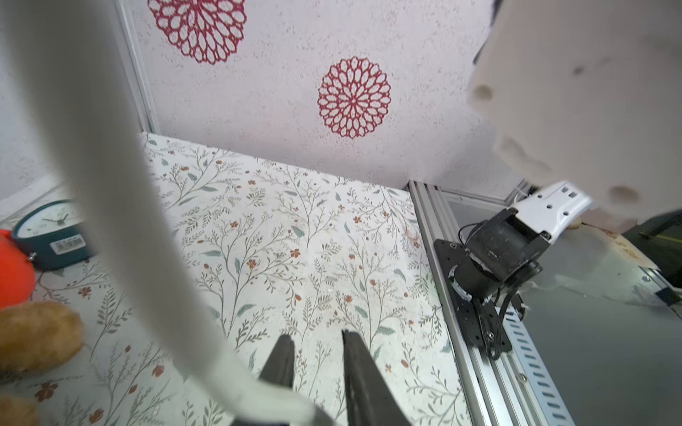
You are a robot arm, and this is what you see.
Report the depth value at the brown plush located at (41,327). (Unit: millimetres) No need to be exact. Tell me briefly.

Somewhere near 235 mm.

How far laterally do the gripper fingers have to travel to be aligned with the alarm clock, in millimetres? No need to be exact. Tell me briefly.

347 mm left to line up with the alarm clock.

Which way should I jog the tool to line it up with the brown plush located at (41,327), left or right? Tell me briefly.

Hmm, left.

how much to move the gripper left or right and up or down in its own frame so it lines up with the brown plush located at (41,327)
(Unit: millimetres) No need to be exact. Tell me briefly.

It's 279 mm left and 115 mm down.

